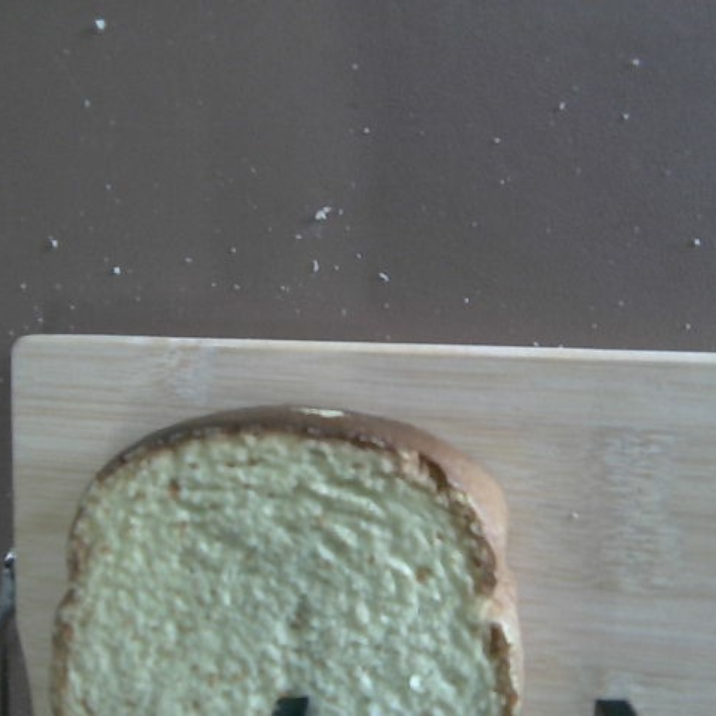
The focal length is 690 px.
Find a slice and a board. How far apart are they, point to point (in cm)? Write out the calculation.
Slice: pixel (266, 552), depth ≈ 15.4 cm
Board: pixel (686, 488), depth ≈ 15.6 cm
Difference in the image plane ≈ 9.6 cm
Depth difference = 15.6 - 15.4 = 0.2 cm
Total distance = √(difference in the image plane² + depth difference²) = √(9.6² + 0.2²) = 9.6 cm
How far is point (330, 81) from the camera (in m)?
0.182
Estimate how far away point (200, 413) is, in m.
0.178
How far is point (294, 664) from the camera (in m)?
0.155
